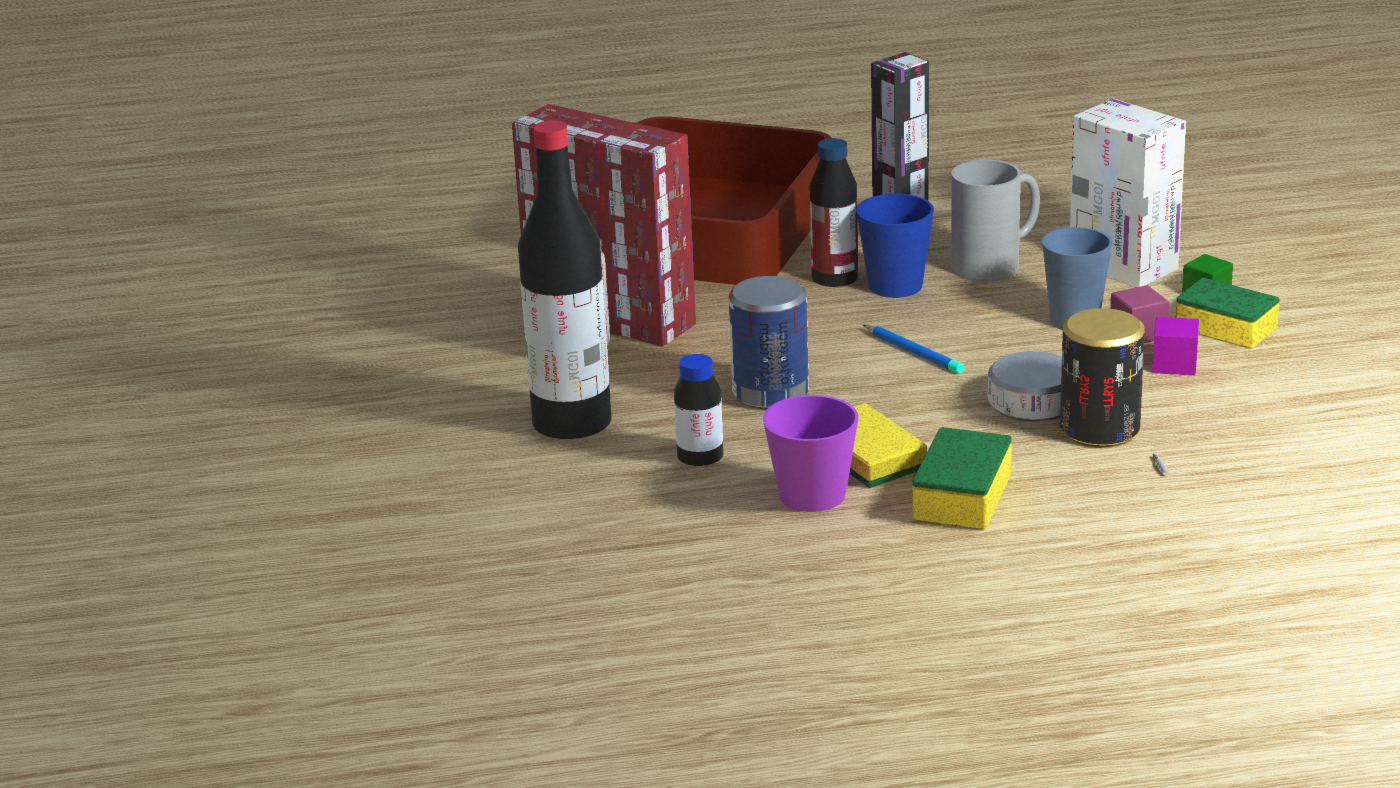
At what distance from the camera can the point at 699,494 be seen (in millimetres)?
2294

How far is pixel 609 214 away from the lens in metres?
2.523

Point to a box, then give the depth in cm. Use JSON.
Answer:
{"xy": [626, 214], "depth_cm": 251.0}

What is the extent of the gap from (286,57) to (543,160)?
1.158 metres

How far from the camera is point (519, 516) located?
227.3 cm

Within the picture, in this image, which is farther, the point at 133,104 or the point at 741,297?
the point at 133,104

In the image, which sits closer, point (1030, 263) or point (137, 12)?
point (1030, 263)

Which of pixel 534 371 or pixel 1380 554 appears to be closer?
pixel 1380 554

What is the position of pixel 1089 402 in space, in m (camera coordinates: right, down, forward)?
(0.355, 0.008, 2.318)

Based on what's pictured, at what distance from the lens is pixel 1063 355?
2.327 m

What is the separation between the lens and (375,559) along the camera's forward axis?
2217mm

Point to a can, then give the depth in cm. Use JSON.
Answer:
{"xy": [1101, 377], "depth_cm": 230.2}

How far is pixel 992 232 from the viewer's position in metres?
2.634

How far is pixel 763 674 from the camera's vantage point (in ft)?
6.681

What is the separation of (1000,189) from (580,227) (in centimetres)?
51.7

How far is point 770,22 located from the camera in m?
3.393

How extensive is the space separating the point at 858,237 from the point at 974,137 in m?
0.312

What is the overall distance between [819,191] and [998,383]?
1.125ft

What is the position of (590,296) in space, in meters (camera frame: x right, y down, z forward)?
(-0.101, -0.090, 2.339)
